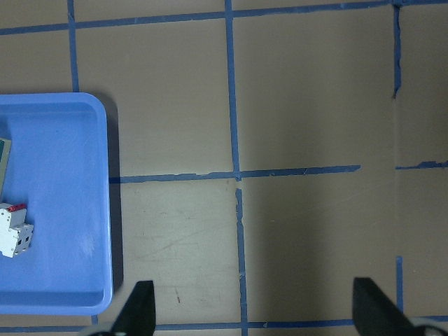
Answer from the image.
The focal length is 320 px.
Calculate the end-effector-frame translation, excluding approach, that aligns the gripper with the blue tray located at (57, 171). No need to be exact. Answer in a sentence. To point right at the blue tray, I need to shift 28 cm left and 2 cm up.
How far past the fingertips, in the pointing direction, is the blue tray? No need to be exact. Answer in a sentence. The fingertips would draw level with the blue tray after a forward move of 35 cm.
